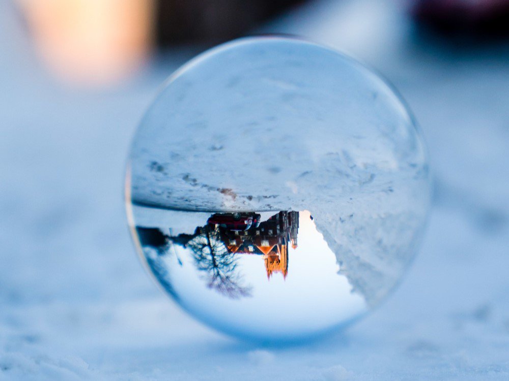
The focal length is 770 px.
Guess how far the glass sphere at (276, 189) is from the lens.
19.5 centimetres
What's the depth of point (294, 60) in this frame?
21.0 centimetres
Q: distance between point (409, 298) and the glass sphere at (276, 189)?
9.2 centimetres
